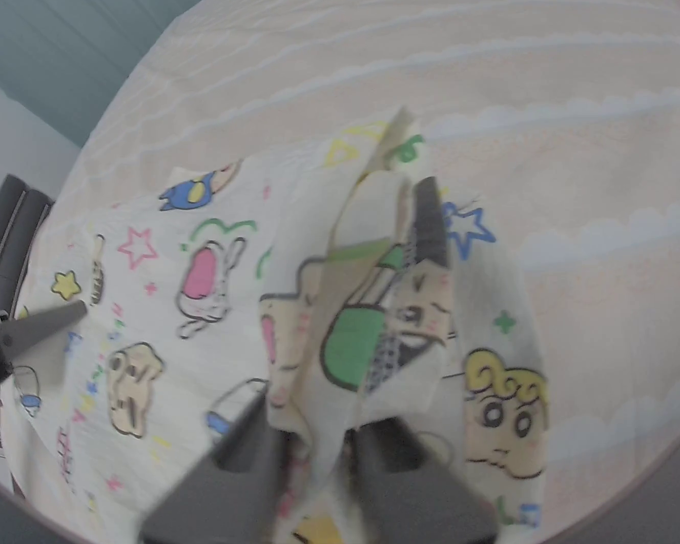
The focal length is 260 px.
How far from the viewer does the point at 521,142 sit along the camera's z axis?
0.114 meters

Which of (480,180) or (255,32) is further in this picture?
(255,32)

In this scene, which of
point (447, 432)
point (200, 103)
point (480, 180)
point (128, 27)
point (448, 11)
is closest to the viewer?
point (447, 432)

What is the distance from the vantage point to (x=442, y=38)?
0.153 metres

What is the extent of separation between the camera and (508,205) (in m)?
0.109

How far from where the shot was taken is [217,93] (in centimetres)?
22.5

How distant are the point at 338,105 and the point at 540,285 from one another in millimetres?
159

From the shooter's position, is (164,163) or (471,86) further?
(164,163)

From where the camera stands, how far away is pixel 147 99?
12.37 inches

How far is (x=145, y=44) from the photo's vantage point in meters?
0.819

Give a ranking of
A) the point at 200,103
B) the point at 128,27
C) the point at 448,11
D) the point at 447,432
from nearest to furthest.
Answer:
1. the point at 447,432
2. the point at 448,11
3. the point at 200,103
4. the point at 128,27

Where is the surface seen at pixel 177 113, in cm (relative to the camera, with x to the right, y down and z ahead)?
(-19.2, -18.5, 24.4)

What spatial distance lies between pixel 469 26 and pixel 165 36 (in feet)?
3.224

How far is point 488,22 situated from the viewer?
0.145m

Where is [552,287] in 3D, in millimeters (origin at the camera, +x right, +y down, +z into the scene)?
(87, 9, 94)

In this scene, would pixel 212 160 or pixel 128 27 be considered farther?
pixel 128 27

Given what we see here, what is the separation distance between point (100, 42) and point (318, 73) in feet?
5.375

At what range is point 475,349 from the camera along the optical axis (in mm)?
94

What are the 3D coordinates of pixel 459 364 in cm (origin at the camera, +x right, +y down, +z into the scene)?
(4.5, 3.5, 9.5)

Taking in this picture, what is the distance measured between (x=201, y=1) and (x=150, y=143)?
101.0cm

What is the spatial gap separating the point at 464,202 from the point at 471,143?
0.039 metres

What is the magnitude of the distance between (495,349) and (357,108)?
0.155 meters

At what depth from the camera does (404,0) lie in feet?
0.611
